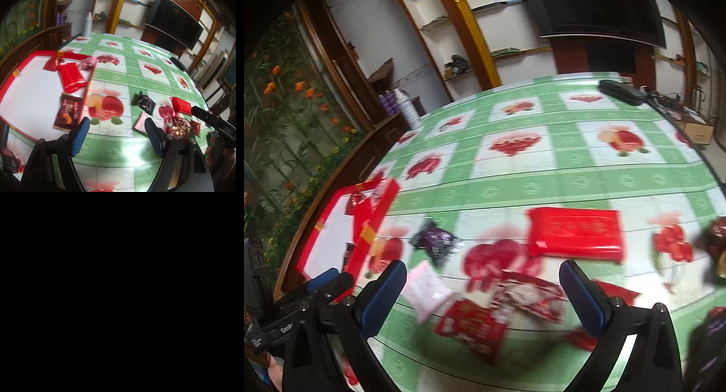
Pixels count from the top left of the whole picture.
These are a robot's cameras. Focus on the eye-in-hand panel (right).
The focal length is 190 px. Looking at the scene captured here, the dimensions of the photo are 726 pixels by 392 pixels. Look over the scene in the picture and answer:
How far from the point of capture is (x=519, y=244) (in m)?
0.194

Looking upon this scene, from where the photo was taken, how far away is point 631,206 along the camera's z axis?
16.6 centimetres

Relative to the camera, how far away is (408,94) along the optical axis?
1.469m

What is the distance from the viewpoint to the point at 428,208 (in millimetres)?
286

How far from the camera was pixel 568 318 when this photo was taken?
128 millimetres

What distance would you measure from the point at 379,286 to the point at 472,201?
19.4cm

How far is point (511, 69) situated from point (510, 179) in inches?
57.03

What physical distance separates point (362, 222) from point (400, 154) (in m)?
0.262

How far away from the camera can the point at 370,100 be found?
117.5 centimetres

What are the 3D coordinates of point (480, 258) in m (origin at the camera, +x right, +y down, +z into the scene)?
(-0.002, 0.056, 0.200)

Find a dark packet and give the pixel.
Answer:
(717,241)

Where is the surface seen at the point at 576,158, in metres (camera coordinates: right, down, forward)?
(0.142, -0.075, 0.245)

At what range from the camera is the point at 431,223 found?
23.9cm

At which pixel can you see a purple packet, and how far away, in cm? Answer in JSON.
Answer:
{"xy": [437, 241], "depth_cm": 21.7}

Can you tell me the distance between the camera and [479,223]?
231mm

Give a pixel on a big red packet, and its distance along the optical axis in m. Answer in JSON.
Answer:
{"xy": [575, 235], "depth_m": 0.160}

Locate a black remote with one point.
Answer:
(621, 89)

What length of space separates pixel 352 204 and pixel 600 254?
468mm

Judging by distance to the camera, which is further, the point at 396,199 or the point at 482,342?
the point at 396,199

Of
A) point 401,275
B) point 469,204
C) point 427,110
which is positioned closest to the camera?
point 401,275

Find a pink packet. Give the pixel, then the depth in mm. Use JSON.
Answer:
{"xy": [425, 290], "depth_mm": 176}
